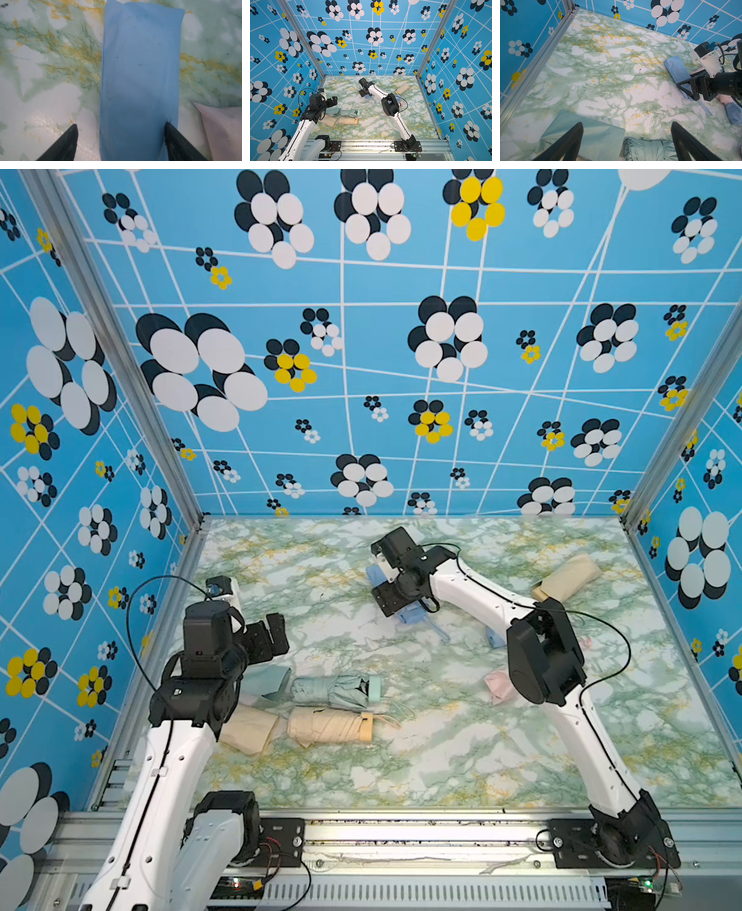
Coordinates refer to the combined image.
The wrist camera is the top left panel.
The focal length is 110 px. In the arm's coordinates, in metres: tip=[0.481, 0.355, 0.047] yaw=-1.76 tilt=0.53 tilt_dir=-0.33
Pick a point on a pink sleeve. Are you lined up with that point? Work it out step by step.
Pink sleeve: pixel (232, 127)
Where the gripper would land: (116, 118)
Offset right in the picture: about 0.103 m
Offset up in the picture: about 0.001 m
Picture right, in the arm's axes = (cos(yaw), sin(yaw)) = (cos(-1.76), sin(-1.76)) = (-0.188, -0.982)
Picture up, in the arm's axes = (-sin(yaw), cos(yaw)) = (0.982, -0.188)
Move = offset right * picture right + offset up * picture up = 0.103 * (-0.188, -0.982) + 0.001 * (0.982, -0.188) = (-0.018, -0.101) m
Goal = tip + move = (0.481, 0.355) + (-0.018, -0.101) = (0.463, 0.254) m
Length of the move = sqrt((-0.018)^2 + (-0.101)^2) = 0.103 m
Lined up (within 0.02 m)? 0.103 >= 0.02, so no
